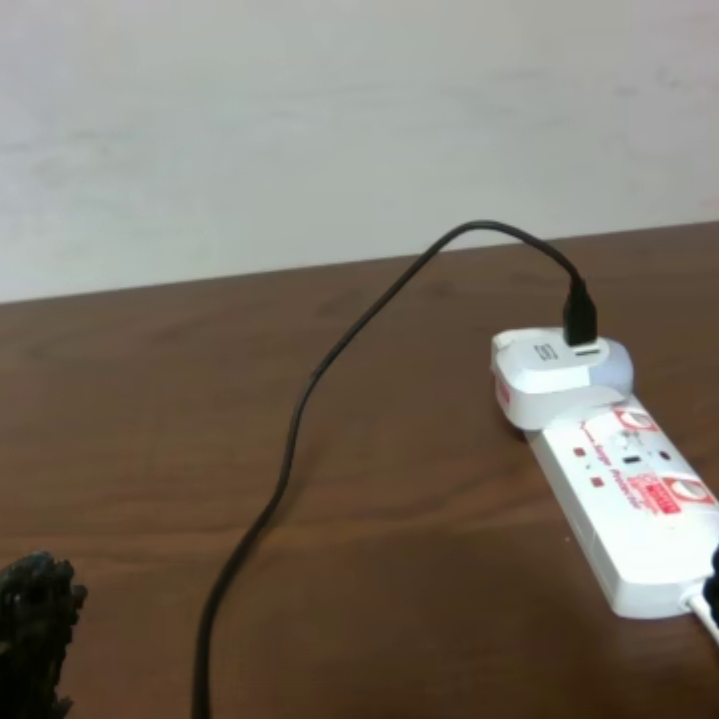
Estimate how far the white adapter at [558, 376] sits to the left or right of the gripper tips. Right by 9.6 centimeters.
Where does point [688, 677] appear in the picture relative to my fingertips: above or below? Below.
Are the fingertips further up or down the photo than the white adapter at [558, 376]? Down.
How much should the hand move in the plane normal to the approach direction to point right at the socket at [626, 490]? Right by 11.7 centimeters, then down by 10.7 centimeters.
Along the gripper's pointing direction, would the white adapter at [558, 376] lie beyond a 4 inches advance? Yep.
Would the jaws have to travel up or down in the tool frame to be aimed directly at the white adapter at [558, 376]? Down.
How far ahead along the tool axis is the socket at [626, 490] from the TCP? 17.3 centimeters.
